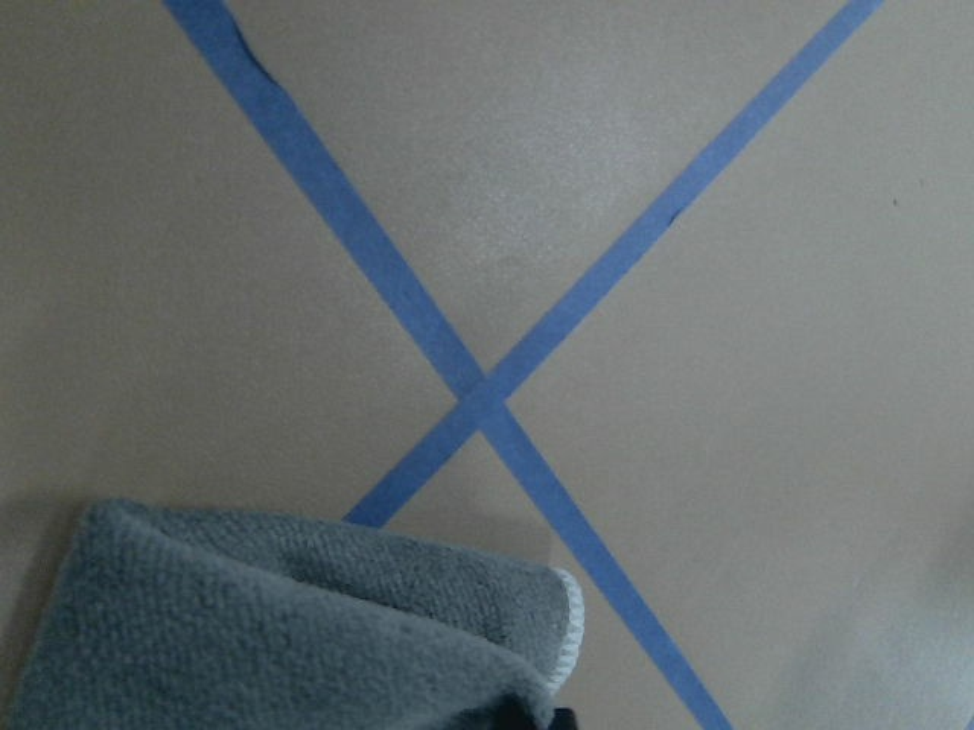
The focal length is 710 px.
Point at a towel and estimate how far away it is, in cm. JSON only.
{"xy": [215, 619], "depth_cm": 14.1}
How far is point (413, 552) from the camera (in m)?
0.174
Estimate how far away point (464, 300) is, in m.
0.181
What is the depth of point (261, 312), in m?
0.154
